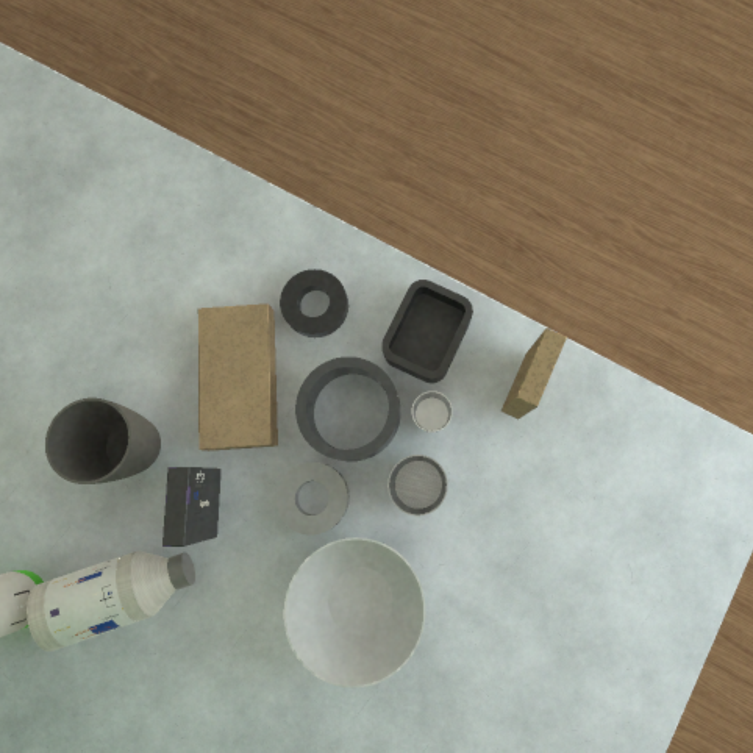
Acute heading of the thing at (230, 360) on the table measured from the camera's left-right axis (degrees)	87
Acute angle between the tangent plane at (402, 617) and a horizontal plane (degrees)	52
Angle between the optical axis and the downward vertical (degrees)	9
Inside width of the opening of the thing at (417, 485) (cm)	5.0
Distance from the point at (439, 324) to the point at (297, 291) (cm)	14.5
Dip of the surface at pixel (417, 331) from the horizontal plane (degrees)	0
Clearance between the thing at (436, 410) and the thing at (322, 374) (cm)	1.1
